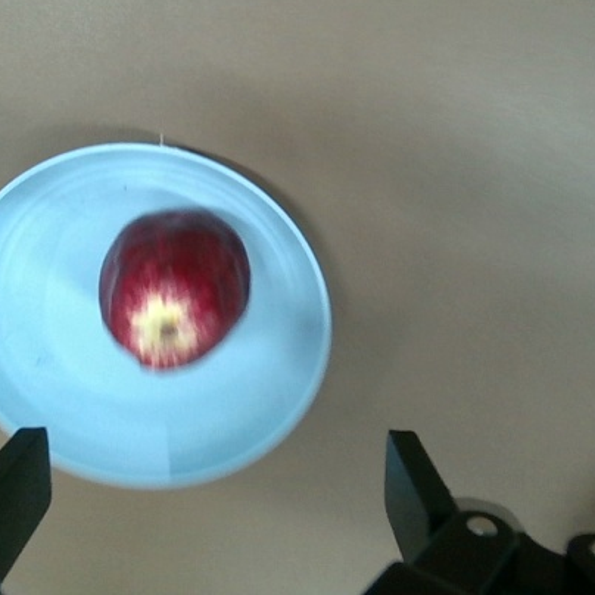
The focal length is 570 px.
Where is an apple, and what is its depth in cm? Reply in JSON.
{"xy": [173, 290], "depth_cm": 23.3}
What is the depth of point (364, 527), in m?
0.385
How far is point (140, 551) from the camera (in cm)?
38.8
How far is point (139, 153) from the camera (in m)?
0.279
